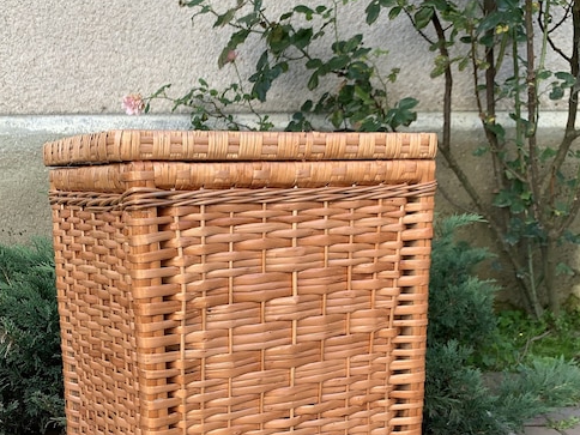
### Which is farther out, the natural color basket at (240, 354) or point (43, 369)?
That's point (43, 369).

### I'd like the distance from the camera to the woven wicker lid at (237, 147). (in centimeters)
Depth: 101.8 centimeters.

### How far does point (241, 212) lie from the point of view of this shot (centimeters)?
Close to 103.9 centimeters.

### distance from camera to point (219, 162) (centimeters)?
The camera is 101.9 centimeters from point (219, 162).

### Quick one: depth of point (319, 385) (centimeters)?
About 112.9 centimeters.

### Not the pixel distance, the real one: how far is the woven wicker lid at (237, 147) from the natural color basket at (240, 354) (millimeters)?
That's roughly 213 millimeters.

